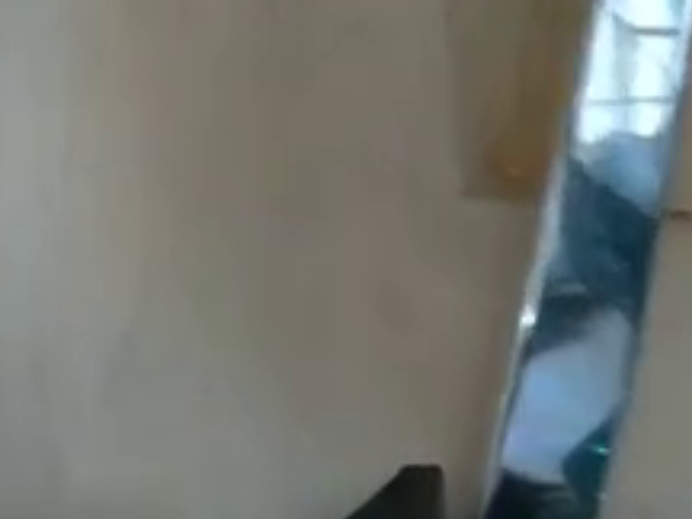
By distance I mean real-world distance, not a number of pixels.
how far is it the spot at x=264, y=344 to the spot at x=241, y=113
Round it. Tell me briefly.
roughly 1 inch
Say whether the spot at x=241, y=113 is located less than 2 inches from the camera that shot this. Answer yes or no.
no
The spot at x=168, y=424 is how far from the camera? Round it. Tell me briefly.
4 inches.
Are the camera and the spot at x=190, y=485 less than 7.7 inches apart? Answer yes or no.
yes
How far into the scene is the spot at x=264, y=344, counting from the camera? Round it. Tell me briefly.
Roughly 4 inches.
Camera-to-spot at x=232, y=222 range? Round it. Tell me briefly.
I'd say 4 inches.
